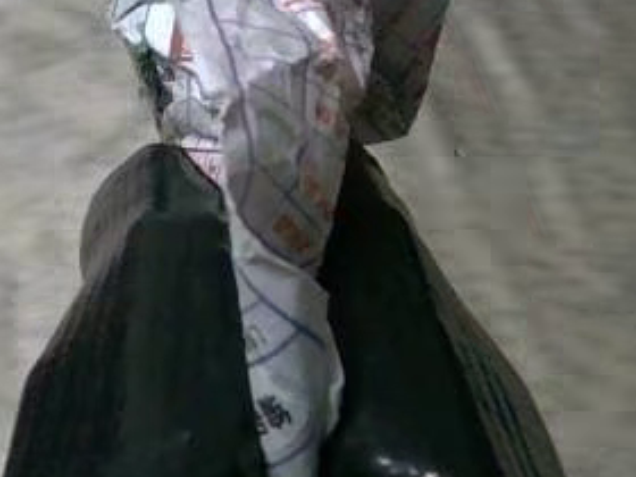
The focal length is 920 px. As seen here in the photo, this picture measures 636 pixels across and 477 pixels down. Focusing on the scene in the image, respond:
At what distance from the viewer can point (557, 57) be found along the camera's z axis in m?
0.669

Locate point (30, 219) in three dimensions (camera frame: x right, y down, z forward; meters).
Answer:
(-0.170, -0.010, 0.532)

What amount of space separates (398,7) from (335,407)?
50mm

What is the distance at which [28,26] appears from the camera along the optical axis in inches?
25.09

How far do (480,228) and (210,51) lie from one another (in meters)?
0.510

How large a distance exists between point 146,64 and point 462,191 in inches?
20.02

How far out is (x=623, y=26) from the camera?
69.9cm

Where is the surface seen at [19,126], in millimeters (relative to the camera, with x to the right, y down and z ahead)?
(-194, -71, 577)

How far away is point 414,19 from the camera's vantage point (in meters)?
0.099

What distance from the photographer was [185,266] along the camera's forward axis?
0.064 meters

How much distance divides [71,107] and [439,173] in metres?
0.239

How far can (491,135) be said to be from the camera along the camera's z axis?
0.614 metres

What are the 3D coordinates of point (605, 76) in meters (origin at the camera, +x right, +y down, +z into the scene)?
(0.193, -0.112, 0.662)

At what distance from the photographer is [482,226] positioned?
567mm

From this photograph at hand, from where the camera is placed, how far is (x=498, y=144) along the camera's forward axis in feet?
2.001

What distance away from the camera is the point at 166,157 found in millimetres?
78
